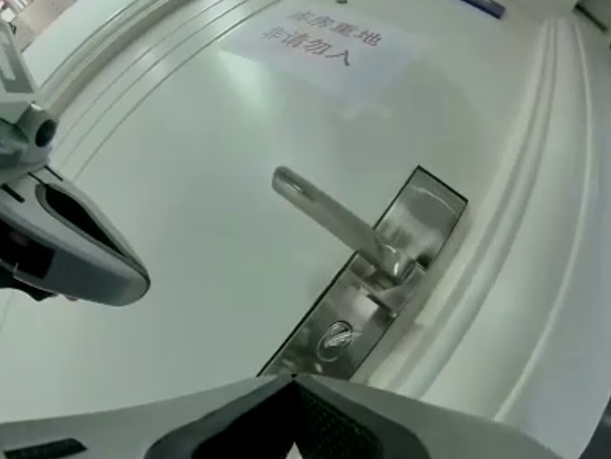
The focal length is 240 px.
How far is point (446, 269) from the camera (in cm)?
21.2
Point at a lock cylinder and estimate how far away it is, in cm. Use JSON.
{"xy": [336, 337], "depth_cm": 20.7}
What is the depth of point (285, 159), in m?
0.264
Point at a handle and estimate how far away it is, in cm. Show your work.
Position in the image: (330, 222)
Edges: (274, 173), (391, 260)
Size in pixels = sqrt((391 - 274)**2 + (260 - 173)**2) = 146 px
Real size ~ 11.1 cm
Distance = focal length * real size / size in pixels = 240 * 11.1 / 146 = 18.2 cm
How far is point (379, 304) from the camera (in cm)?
20.6
